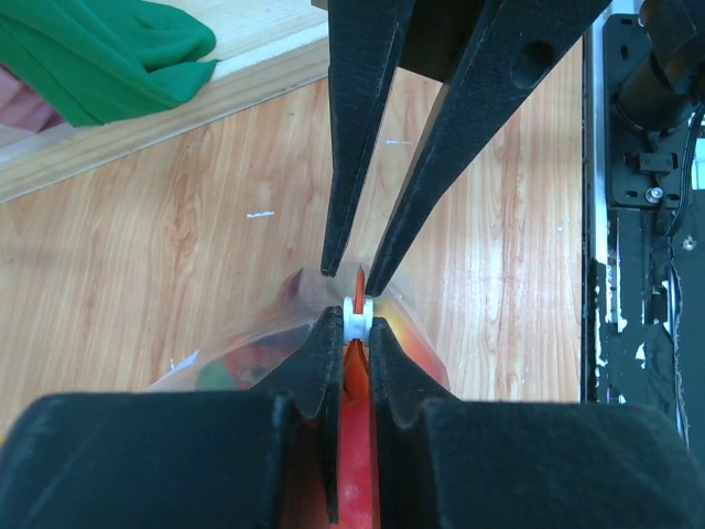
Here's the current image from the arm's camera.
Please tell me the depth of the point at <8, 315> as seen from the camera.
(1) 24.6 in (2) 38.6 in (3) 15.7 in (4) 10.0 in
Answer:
(3)
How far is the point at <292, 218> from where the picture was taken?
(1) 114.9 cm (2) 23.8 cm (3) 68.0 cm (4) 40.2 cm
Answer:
(4)
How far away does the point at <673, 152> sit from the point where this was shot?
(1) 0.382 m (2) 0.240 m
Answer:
(1)
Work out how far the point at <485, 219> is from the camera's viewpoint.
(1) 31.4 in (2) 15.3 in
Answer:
(2)
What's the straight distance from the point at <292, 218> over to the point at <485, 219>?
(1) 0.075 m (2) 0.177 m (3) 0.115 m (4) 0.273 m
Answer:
(2)
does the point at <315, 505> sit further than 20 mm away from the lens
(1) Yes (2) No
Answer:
(1)
